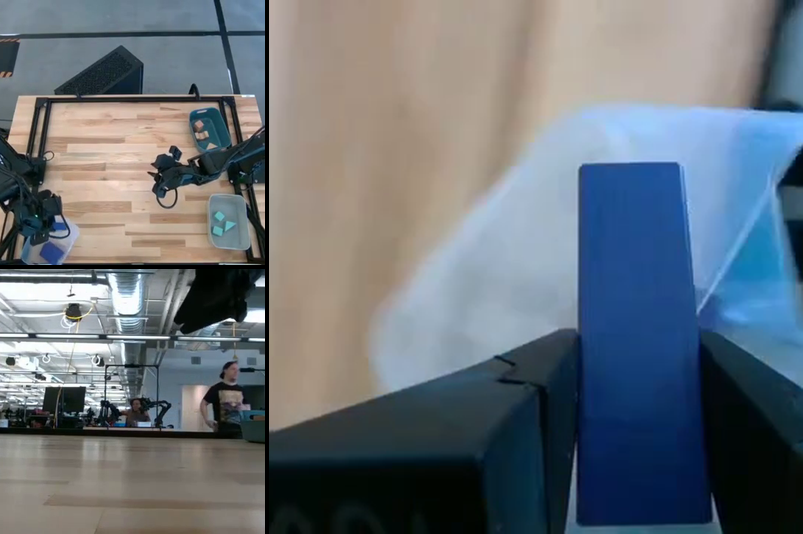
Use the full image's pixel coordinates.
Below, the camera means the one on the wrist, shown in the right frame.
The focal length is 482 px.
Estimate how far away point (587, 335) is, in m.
0.10
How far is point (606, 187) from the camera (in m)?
0.11
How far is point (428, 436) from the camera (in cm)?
4.7
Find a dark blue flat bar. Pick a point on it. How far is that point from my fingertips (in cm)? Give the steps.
Where the fingertips would meet: pixel (631, 356), depth ~ 11.0 cm
Dark blue flat bar: pixel (637, 310), depth ~ 9.9 cm
Ahead = object depth - fingertip depth = 9.9 - 11.0 = -1.1 cm
Right of the fingertips ~ 0.0 cm
Down from the fingertips ~ -1.1 cm
Straight-line distance = sqrt(ahead**2 + right**2 + down**2) = sqrt((-1.1)**2 + 0.0**2 + (-1.1)**2) = 1.6 cm
